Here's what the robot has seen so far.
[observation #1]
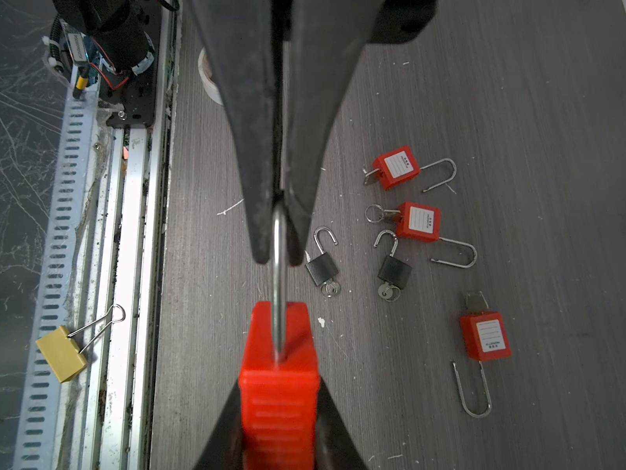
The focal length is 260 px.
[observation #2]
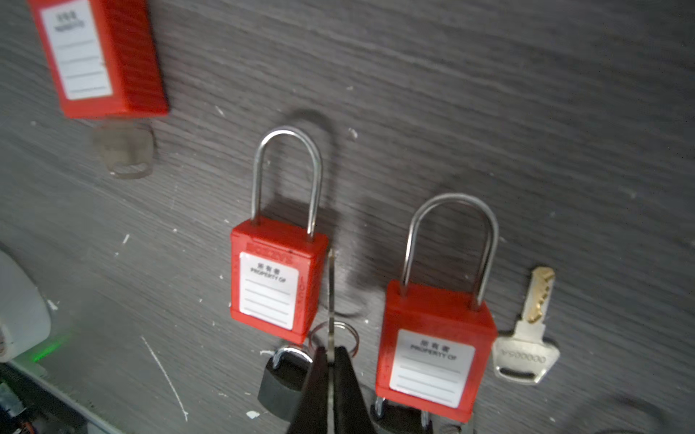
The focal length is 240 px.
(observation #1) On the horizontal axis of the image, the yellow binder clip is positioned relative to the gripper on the left.
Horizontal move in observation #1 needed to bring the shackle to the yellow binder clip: left.
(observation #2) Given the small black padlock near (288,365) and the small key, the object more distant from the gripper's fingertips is the small key.
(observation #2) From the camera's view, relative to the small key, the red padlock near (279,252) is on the left.
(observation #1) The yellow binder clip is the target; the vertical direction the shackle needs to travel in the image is down.
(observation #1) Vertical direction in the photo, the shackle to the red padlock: down.
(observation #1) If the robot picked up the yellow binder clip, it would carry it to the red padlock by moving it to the right in the frame.
